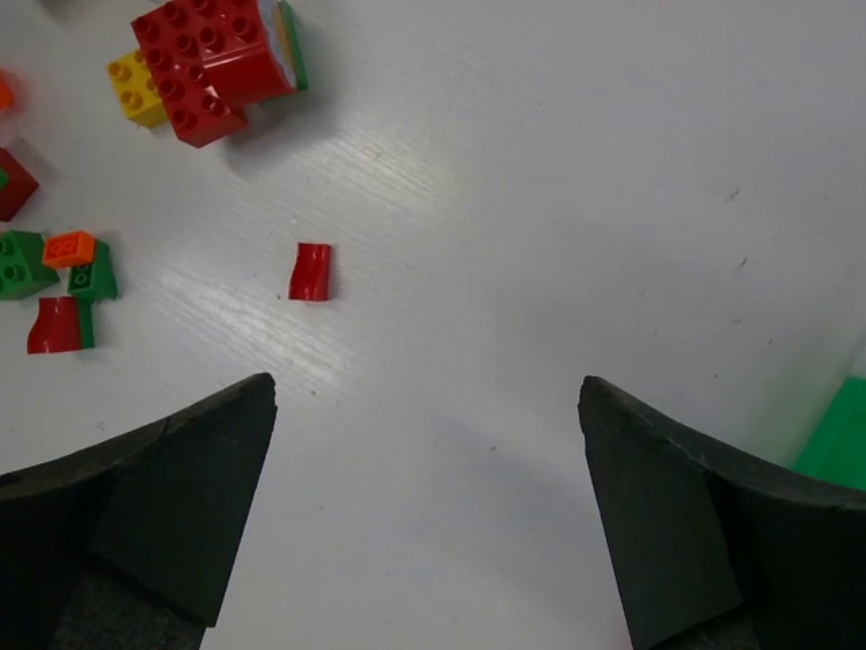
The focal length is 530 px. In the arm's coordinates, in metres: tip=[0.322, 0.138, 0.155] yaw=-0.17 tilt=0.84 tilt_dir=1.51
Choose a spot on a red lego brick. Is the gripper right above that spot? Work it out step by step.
Red lego brick: at (199, 115)
Where the gripper would land: (467, 345)
Gap right in the picture: about -0.133 m
Gap up in the picture: about 0.117 m
Picture right, in the arm's axes = (cos(yaw), sin(yaw)) = (cos(-0.17), sin(-0.17)) = (0.986, -0.169)
Picture up, in the arm's axes = (-sin(yaw), cos(yaw)) = (0.169, 0.986)
Move = gap right * picture right + gap up * picture up = -0.133 * (0.986, -0.169) + 0.117 * (0.169, 0.986) = (-0.111, 0.138) m
New position = tip + move = (0.322, 0.138) + (-0.111, 0.138) = (0.211, 0.276) m
Distance to move = sqrt((-0.111)^2 + 0.138^2) = 0.177 m
Lined up (within 0.02 m)? 0.177 >= 0.02, so no
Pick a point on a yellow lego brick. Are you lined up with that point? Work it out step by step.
Yellow lego brick: at (133, 84)
Where the gripper would land: (467, 345)
Gap right in the picture: about -0.181 m
Gap up in the picture: about 0.141 m
Picture right, in the arm's axes = (cos(yaw), sin(yaw)) = (cos(-0.17), sin(-0.17)) = (0.986, -0.169)
Picture up, in the arm's axes = (-sin(yaw), cos(yaw)) = (0.169, 0.986)
Move = gap right * picture right + gap up * picture up = -0.181 * (0.986, -0.169) + 0.141 * (0.169, 0.986) = (-0.155, 0.170) m
New position = tip + move = (0.322, 0.138) + (-0.155, 0.170) = (0.167, 0.308) m
Distance to move = sqrt((-0.155)^2 + 0.170^2) = 0.230 m
Lined up (within 0.02 m)? 0.230 >= 0.02, so no
